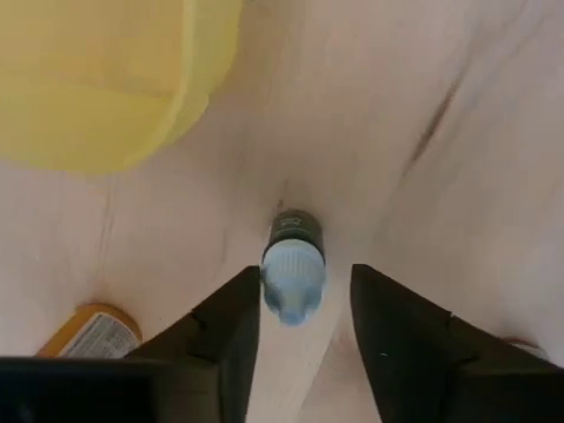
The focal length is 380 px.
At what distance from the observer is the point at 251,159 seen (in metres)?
0.127

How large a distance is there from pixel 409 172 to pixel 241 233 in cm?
6.0

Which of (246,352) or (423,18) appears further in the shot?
(423,18)

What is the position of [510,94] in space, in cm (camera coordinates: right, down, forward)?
(6.8, -3.5, 11.7)

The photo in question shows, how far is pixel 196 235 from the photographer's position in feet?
0.451

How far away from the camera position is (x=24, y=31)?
11.6 centimetres

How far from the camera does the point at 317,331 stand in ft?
0.488

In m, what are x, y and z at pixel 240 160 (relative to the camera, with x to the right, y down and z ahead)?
(-0.014, -0.017, 0.128)

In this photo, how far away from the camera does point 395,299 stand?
80mm

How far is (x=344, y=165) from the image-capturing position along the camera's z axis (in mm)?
127

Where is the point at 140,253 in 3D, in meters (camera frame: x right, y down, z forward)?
(-0.054, 0.016, 0.141)

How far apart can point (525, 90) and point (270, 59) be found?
0.076 metres

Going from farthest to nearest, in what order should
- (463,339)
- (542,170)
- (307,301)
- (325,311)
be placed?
(325,311)
(542,170)
(307,301)
(463,339)

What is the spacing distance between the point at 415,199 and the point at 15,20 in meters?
0.141

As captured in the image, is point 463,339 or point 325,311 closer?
point 463,339

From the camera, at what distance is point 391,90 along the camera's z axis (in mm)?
118

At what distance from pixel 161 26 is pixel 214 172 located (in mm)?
48

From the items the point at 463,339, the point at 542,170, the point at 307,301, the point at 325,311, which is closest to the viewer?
the point at 463,339

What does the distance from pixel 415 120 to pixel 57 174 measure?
124 mm

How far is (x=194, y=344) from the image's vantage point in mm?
60

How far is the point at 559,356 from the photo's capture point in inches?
5.79

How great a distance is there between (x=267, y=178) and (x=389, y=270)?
5.5 centimetres

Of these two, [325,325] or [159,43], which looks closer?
[159,43]
